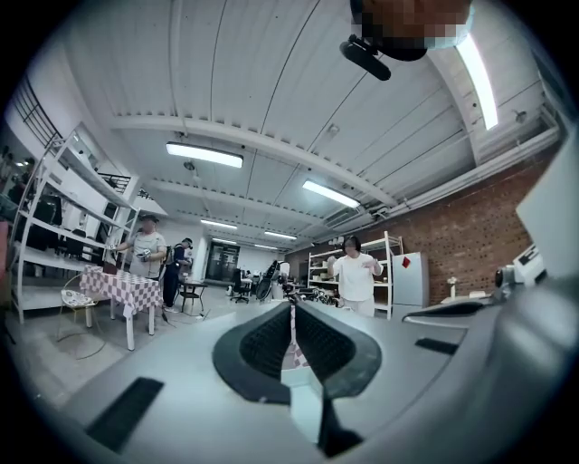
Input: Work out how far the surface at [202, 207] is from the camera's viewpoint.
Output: Looks like 371.7 cm.
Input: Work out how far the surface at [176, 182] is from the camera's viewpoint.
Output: Looks like 259.5 cm.
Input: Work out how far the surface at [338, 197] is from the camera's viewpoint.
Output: Looks like 222.1 cm.
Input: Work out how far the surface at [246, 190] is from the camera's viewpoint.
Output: Looks like 292.9 cm.
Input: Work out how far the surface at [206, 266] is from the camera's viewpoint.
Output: Looks like 439.9 cm.
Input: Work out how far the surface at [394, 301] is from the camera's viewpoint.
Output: Looks like 177.2 cm.
